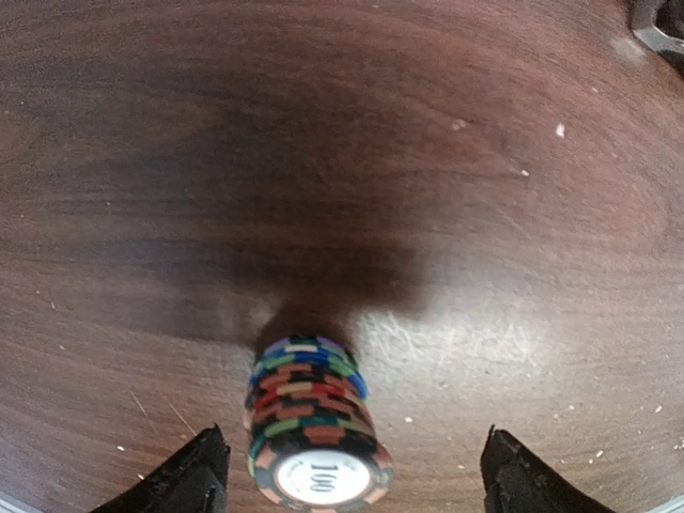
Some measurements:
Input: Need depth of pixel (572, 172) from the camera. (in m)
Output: 0.111 meters
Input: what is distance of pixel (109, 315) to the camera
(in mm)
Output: 117 millimeters
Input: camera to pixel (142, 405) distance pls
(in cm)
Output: 13.1 centimeters
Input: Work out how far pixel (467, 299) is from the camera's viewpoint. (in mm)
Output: 124 millimeters
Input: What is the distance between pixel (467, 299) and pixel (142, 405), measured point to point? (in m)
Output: 0.141 meters
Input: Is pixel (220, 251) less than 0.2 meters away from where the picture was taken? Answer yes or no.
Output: Yes
